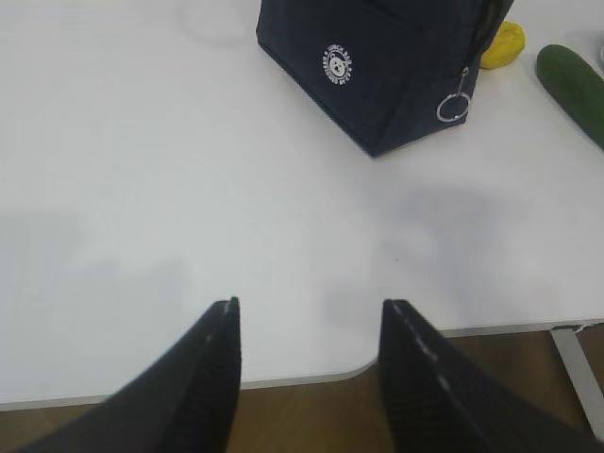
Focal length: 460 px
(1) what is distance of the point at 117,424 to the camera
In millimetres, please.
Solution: Looks like 72 mm.
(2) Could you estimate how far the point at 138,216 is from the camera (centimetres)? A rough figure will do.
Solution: Somewhere near 36 cm.
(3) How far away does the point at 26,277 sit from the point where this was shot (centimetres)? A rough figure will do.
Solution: It's about 33 cm away.
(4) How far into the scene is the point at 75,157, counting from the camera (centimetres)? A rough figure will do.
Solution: About 39 cm from the camera.
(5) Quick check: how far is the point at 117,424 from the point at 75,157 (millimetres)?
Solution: Estimated: 369 mm.
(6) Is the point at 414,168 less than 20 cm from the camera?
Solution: No
